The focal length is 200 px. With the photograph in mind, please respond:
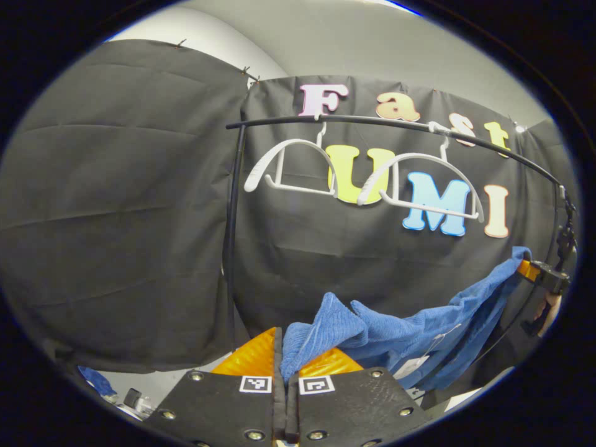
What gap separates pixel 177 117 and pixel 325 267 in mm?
1093

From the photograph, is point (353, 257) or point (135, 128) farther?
point (353, 257)

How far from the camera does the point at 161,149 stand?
0.65 m

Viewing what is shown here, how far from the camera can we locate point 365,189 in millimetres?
235

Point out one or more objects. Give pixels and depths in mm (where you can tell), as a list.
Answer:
- blue ribbed garment (416, 336)
- black rail (384, 121): 317 mm

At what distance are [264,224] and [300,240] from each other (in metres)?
0.20

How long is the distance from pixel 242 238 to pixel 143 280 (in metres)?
0.56

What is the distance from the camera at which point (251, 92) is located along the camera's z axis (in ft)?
3.25

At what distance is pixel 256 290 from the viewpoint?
1.00m

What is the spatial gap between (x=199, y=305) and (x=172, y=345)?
31.8 centimetres

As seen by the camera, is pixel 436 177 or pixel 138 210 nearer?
pixel 138 210

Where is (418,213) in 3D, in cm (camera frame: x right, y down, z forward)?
(59.0, -5.5, 83.7)

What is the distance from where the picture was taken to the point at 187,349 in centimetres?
72.2

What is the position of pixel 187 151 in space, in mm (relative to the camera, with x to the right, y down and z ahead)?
(-505, -383, 758)

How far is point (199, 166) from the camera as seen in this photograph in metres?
0.82

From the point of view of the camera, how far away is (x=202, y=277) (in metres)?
0.85

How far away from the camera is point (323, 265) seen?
36.16 inches

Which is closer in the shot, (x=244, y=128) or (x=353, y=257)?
(x=244, y=128)
